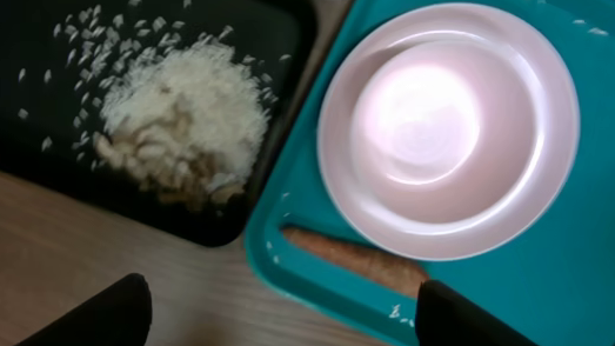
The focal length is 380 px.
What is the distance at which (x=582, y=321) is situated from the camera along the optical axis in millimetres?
342

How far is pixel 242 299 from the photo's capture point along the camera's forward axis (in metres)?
0.323

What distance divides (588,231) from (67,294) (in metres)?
0.436

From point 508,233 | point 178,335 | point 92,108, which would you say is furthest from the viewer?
point 178,335

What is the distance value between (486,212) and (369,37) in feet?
0.534

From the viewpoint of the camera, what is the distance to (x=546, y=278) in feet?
1.089

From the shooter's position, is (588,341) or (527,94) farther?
(588,341)

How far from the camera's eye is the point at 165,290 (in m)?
0.318

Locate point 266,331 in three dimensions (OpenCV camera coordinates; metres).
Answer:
(-0.036, 0.136, 0.331)

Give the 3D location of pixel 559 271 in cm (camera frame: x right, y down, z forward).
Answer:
(20.9, 8.1, 33.1)

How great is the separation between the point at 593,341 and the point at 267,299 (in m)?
0.283

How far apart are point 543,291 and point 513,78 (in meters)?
0.182

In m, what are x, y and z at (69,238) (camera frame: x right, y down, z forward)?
(-0.196, 0.054, 0.304)

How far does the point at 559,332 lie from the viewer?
0.344 m

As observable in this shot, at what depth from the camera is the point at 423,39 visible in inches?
10.81

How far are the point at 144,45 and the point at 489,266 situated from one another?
0.326 metres

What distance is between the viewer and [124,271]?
31.2cm

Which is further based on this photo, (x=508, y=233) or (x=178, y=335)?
(x=178, y=335)

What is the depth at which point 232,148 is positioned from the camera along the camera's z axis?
0.938 ft

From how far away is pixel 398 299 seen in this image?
330 mm

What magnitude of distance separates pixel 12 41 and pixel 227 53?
162 mm

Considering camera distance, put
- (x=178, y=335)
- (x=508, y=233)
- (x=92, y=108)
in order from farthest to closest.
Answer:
(x=178, y=335) > (x=508, y=233) > (x=92, y=108)
